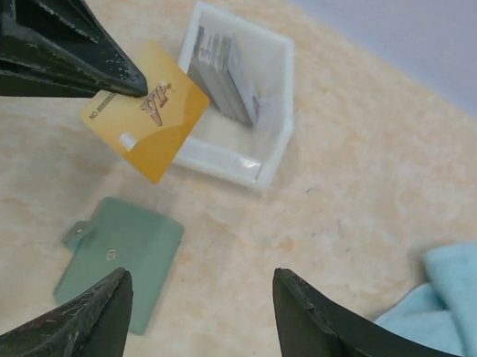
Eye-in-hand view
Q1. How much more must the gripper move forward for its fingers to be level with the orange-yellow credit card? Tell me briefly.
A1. 10.2 cm more.

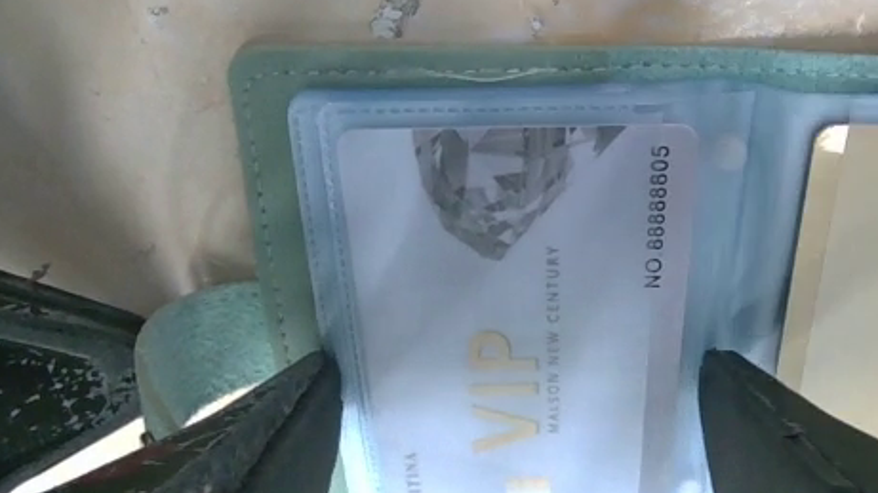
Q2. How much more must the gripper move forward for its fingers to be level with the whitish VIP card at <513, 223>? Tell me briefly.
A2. 0.7 cm more.

